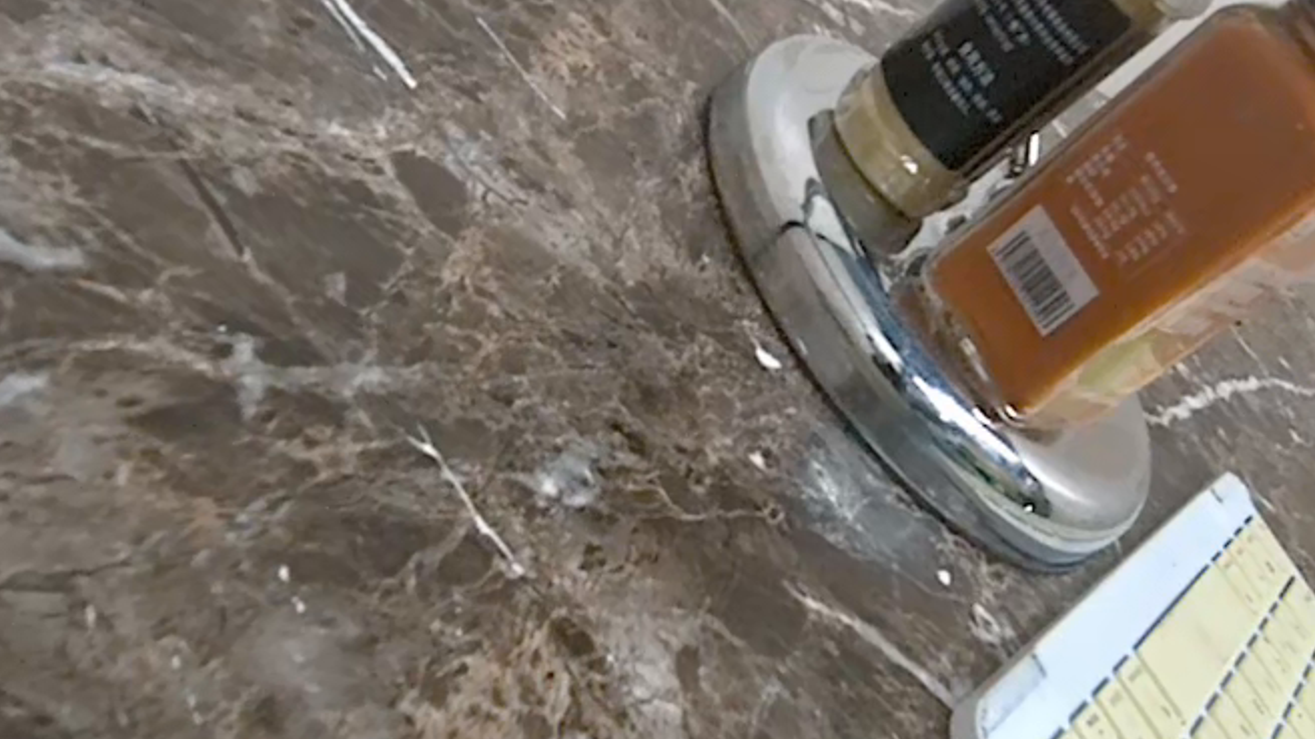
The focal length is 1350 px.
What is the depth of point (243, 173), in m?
0.207
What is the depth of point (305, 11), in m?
0.243
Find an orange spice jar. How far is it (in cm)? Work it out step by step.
Location: (1239, 167)
Opposite edges: (1118, 99), (1270, 283)
Apparent span = √((1270 - 1118)² + (283 - 99)²) = 239 px
Real span ≈ 4.4 cm
Distance = focal length × real span / apparent span = 1350 × 4.4 / 239 = 24.9 cm
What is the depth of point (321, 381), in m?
0.193
